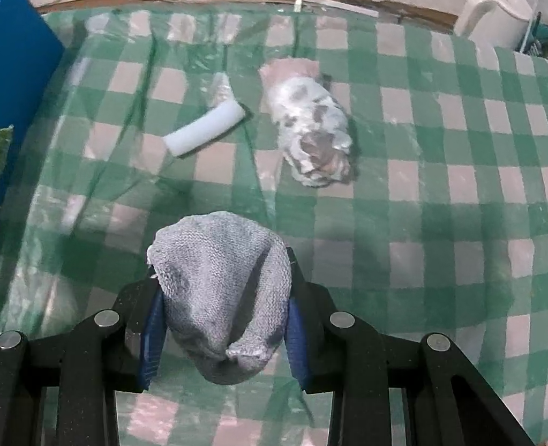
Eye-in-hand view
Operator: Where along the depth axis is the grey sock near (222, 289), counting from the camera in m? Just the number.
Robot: 0.097
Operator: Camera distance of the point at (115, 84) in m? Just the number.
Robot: 0.260
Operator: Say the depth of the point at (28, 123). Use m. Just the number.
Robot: 0.259
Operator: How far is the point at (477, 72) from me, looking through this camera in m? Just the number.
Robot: 0.266
